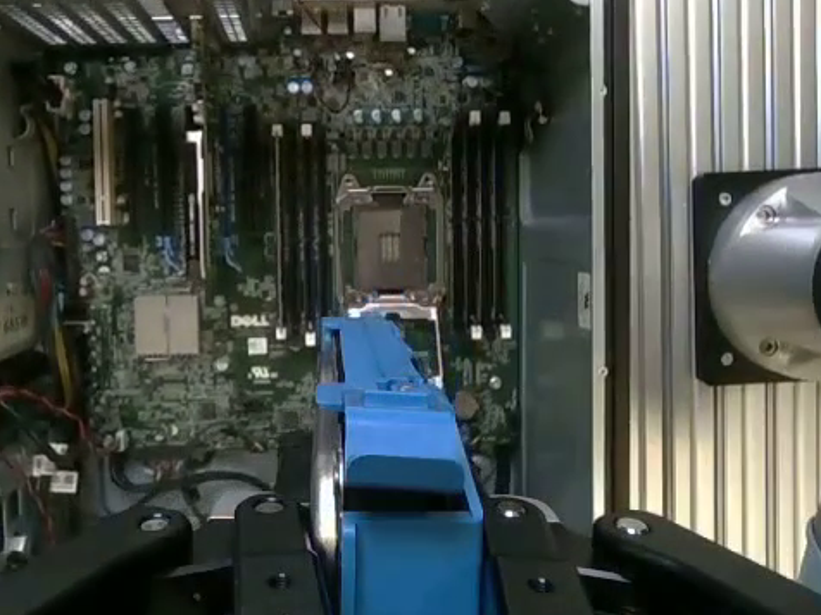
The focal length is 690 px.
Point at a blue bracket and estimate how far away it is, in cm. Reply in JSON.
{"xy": [411, 562], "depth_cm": 10.3}
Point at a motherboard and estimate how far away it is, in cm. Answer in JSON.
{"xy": [261, 192], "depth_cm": 48.8}
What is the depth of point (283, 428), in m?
0.502
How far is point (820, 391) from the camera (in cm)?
52.8
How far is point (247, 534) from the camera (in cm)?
10.3
